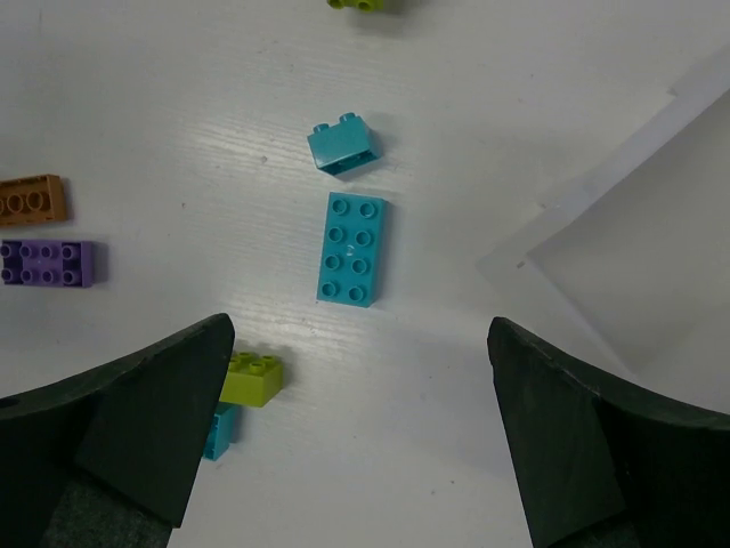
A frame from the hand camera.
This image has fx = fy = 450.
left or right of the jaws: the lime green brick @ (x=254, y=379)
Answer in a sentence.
That's left.

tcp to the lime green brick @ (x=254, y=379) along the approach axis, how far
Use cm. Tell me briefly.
Roughly 3.7 centimeters.

